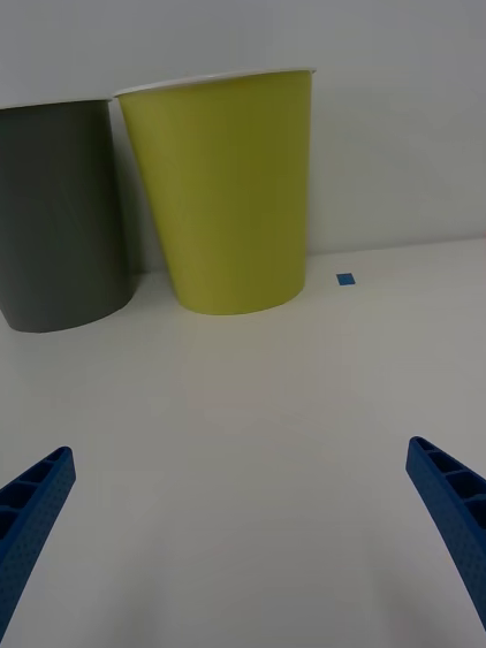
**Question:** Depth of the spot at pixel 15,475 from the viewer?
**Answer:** That's 29.8cm.

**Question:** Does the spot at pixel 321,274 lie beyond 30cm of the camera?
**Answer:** yes

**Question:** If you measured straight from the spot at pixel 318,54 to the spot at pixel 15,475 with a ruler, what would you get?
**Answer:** 53.9cm or so.

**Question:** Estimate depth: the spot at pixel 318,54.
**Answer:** Roughly 53.3cm.

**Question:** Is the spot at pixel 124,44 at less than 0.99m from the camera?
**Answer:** yes

